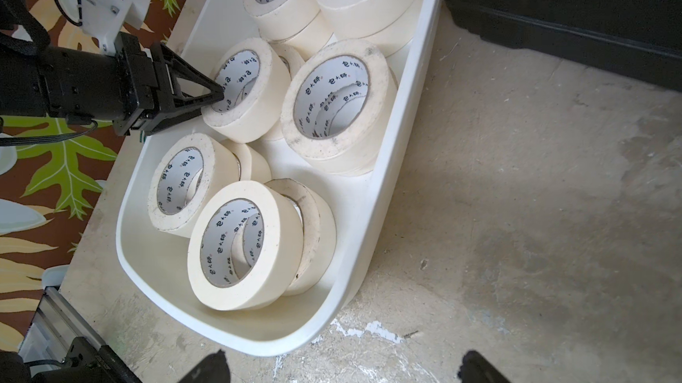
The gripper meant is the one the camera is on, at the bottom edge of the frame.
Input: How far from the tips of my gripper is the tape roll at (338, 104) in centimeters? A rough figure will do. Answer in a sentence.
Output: The tape roll at (338, 104) is 29 cm away.
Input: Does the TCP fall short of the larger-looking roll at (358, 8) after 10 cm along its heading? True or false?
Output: true
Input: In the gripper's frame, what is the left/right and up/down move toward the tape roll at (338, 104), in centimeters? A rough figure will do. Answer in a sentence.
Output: It's 1 cm left and 6 cm up in the gripper's frame.
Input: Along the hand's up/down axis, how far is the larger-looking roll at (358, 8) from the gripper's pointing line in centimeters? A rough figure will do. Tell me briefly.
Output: 14 cm up in the wrist view.
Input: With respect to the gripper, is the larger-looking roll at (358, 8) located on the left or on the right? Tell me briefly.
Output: Right, judging by the image.
